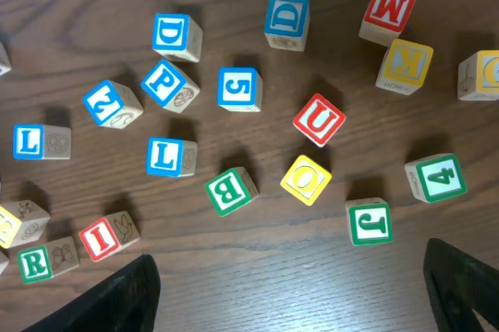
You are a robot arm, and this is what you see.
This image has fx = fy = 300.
left or right for the red-lettered cube at pixel (320, 119)

right

How far ahead of the fingertips is the red-lettered cube at pixel (320, 119), measured along the gripper's pointing direction, in cm?

~15.2 centimeters

In the gripper's own frame, where vertically is the red-lettered cube at pixel (320, 119) compared with the gripper's line of pointing, in cm?

0.7 centimeters up

